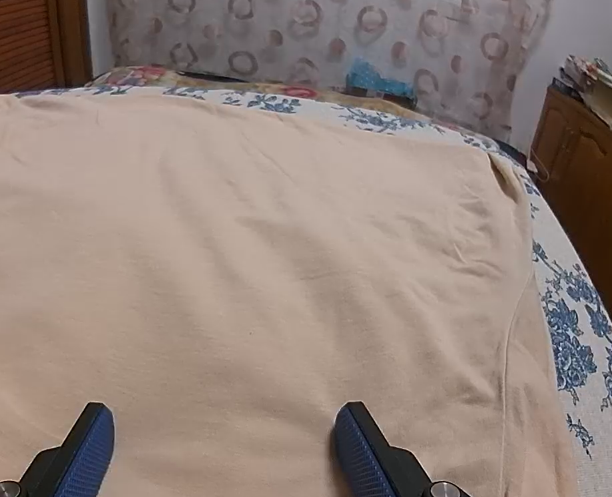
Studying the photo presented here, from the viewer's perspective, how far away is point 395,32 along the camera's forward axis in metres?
1.786

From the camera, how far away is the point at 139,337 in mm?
134

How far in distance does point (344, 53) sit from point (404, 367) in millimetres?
2026

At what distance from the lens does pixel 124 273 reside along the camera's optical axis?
16.0 centimetres

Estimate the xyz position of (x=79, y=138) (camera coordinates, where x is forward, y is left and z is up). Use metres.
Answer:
(0.270, 0.165, 0.089)

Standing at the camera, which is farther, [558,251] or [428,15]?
[428,15]

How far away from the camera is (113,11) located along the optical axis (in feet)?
6.003

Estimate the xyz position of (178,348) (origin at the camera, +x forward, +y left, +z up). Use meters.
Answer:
(0.134, 0.044, -0.034)

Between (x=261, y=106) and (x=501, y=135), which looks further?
(x=501, y=135)

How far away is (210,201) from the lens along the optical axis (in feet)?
0.692

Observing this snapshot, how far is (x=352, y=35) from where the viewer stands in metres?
1.831

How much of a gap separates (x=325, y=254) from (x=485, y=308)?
0.237 feet

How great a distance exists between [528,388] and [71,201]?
0.233m

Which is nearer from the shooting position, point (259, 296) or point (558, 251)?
point (259, 296)

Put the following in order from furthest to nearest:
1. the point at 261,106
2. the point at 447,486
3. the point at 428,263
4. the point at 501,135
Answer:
the point at 501,135 > the point at 261,106 > the point at 428,263 > the point at 447,486

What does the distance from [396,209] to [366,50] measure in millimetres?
1917

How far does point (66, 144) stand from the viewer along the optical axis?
0.262m

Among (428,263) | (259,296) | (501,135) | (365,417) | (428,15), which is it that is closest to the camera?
(365,417)

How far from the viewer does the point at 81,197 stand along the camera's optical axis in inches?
8.03

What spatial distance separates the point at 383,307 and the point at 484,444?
6.6 cm

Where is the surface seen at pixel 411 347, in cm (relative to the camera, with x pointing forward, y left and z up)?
(14.2, -3.9, -3.4)

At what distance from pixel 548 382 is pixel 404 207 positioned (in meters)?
0.124

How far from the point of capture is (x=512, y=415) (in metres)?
0.115
